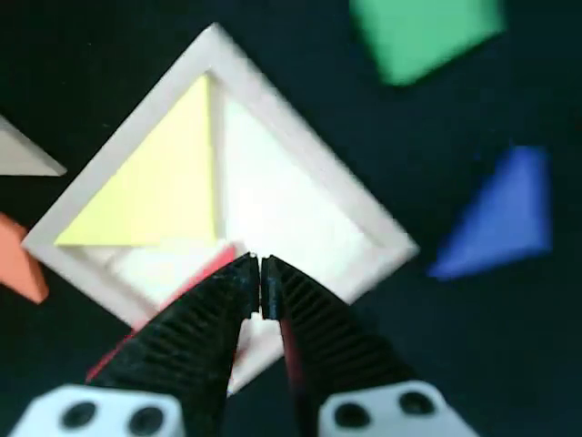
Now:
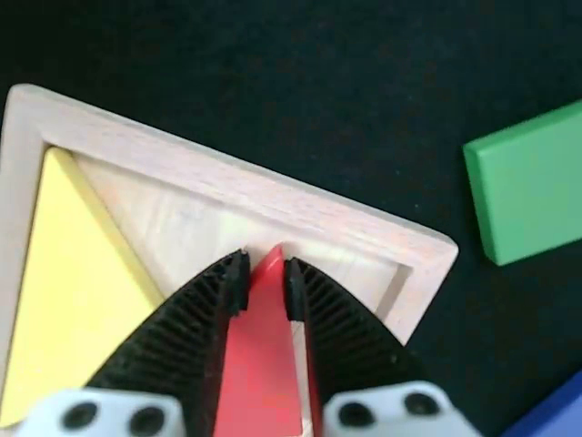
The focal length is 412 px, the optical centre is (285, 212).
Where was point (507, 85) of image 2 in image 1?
out of view
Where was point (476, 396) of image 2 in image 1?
[420, 211]
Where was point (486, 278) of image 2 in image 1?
[396, 103]
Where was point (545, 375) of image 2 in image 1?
[473, 181]
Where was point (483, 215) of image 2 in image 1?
[371, 47]
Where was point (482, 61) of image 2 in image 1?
out of view
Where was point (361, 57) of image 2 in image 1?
out of view
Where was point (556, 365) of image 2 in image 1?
[479, 171]
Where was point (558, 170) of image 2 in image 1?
out of view
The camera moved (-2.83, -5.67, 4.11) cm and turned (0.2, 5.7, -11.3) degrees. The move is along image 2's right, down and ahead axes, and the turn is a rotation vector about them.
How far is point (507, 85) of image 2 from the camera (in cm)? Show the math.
In image 1: out of view, so can't triangulate
Depth by eye: about 11.0 cm
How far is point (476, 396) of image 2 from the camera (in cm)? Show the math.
In image 1: (420, 211)
Lens distortion: small
Without the rotation = (420, 211) rotated by (-0.2, -5.7, 11.3) degrees = (374, 234)
Disparity in y = 234 - 396 = -162 px
Pixels from centre = 234 - 212 = 22 px
Depth = (focal length * move down - pixels from centre * move ahead) / disparity = (412 * (-5.67) - 22 * 4.11) / (-162) = (-2336.04 - 90.42) / (-162) = -2426.46 / (-162) = 15.0 cm
